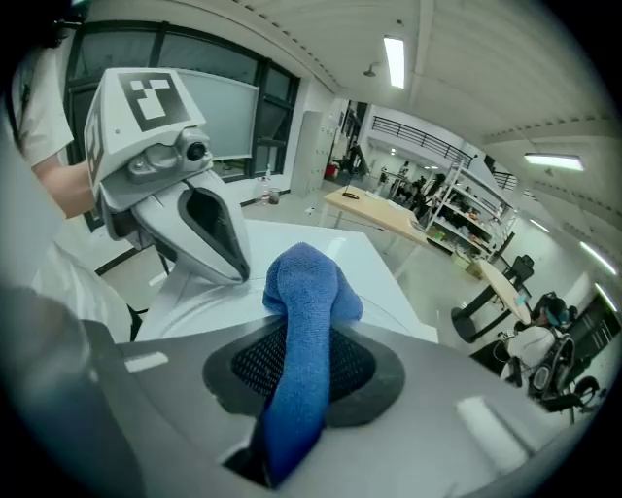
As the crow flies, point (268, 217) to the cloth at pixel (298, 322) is 7 ft.
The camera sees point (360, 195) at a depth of 5 ft.
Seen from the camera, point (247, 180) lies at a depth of 8 ft.
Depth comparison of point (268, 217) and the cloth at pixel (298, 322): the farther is point (268, 217).
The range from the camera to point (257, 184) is 8 ft.
